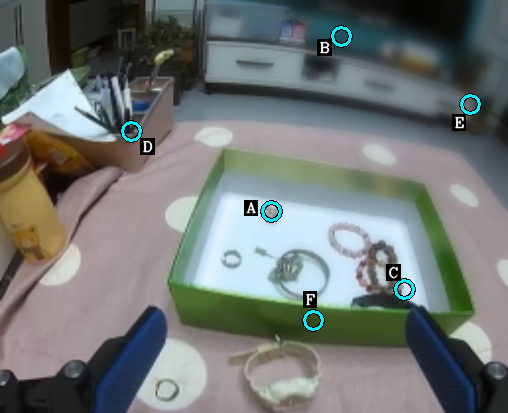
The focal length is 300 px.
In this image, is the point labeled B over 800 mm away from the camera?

yes

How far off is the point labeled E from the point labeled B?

1157 mm

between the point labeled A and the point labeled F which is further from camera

the point labeled A

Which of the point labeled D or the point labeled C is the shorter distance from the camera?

the point labeled C

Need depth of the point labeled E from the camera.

1774 mm

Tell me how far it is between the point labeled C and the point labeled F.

153 mm

